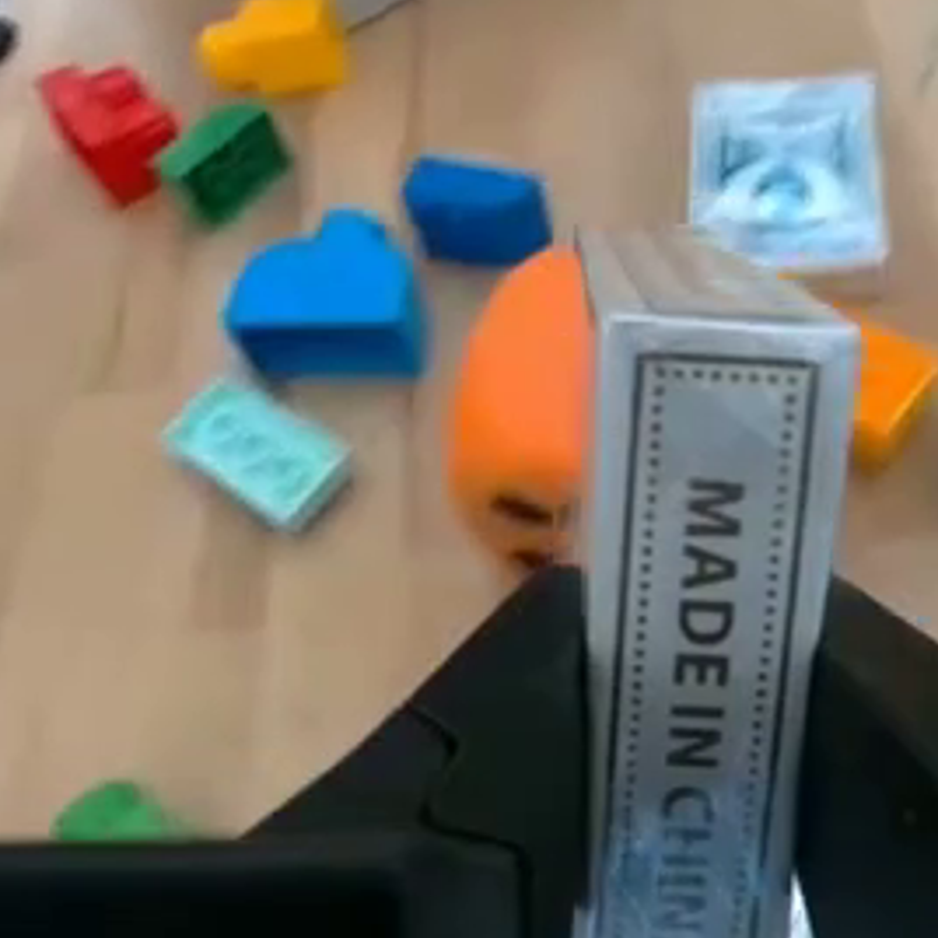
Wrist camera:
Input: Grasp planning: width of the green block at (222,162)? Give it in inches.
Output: 2 inches.
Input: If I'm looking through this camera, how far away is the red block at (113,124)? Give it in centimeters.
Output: 46 centimeters.
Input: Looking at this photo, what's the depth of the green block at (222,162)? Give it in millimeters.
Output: 445 millimeters.
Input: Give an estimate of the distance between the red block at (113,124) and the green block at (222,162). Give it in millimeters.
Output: 54 millimeters.
